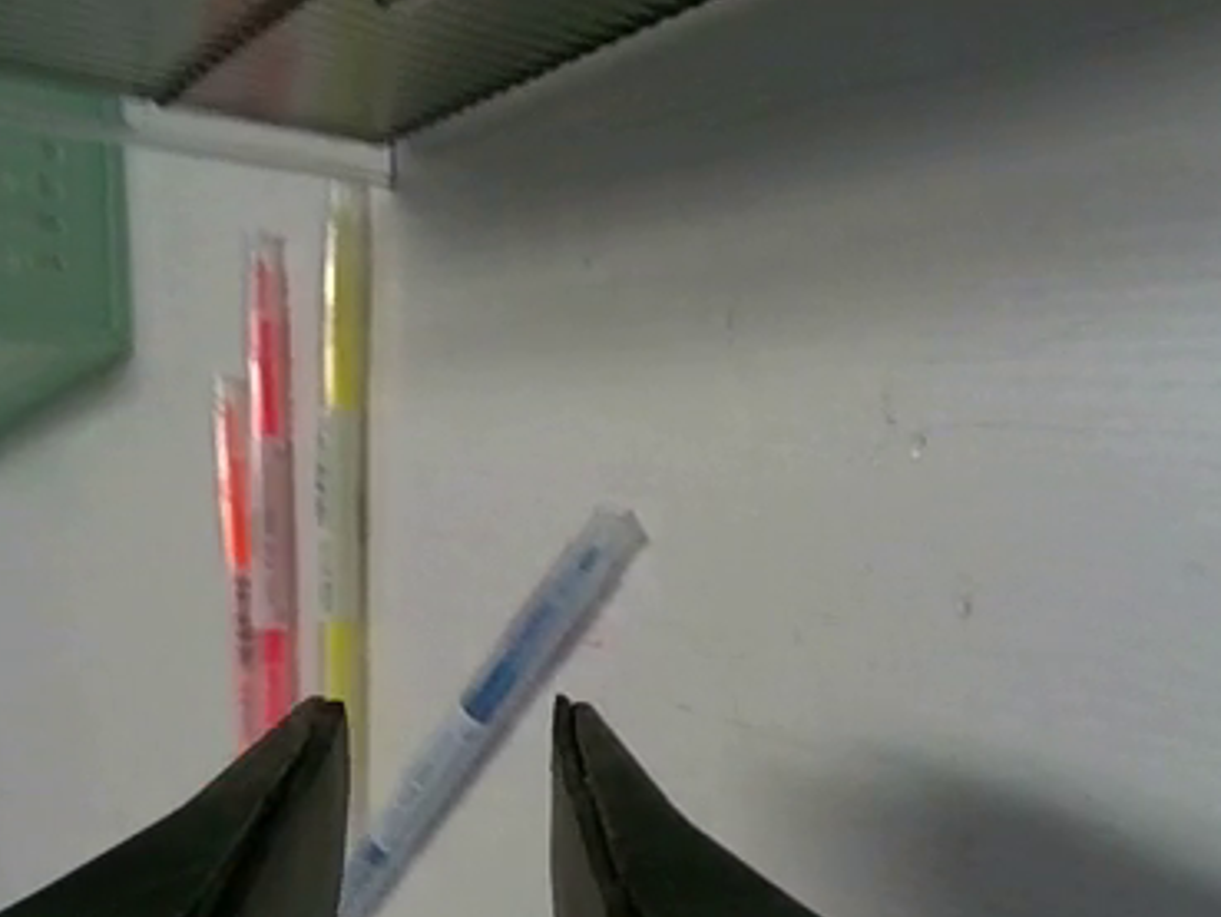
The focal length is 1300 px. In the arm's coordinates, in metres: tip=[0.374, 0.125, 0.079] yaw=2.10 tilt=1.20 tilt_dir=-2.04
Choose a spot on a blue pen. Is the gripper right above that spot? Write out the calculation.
Blue pen: at (587, 571)
Going straight down, the gripper lands at: (837, 709)
Error right in the image ≈ -0.054 m
Error up in the image ≈ 0.021 m
Image right, in the arm's axes = (cos(yaw), sin(yaw)) = (cos(2.10), sin(2.10)) = (-0.505, 0.863)
Image up, in the arm's axes = (-sin(yaw), cos(yaw)) = (-0.863, -0.505)
Move = error right × image right + error up × image up = -0.054 × (-0.505, 0.863) + 0.021 × (-0.863, -0.505) = (0.009, -0.057) m
New position = tip + move = (0.374, 0.125) + (0.009, -0.057) = (0.383, 0.068) m
Length of the move = √(0.009² + (-0.057)²) = 0.058 m
Lined up (within 0.02 m)? 0.058 ≥ 0.02, so no
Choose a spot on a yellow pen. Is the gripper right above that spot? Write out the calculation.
Yellow pen: at (345, 336)
Going straight down, the gripper lands at: (837, 709)
Error right in the image ≈ -0.136 m
Error up in the image ≈ 0.075 m
Image right, in the arm's axes = (cos(yaw), sin(yaw)) = (cos(2.10), sin(2.10)) = (-0.505, 0.863)
Image up, in the arm's axes = (-sin(yaw), cos(yaw)) = (-0.863, -0.505)
Move = error right × image right + error up × image up = -0.136 × (-0.505, 0.863) + 0.075 × (-0.863, -0.505) = (0.004, -0.155) m
New position = tip + move = (0.374, 0.125) + (0.004, -0.155) = (0.378, -0.030) m
Length of the move = √(0.004² + (-0.155)²) = 0.155 m
Lined up (within 0.02 m)? 0.155 ≥ 0.02, so no
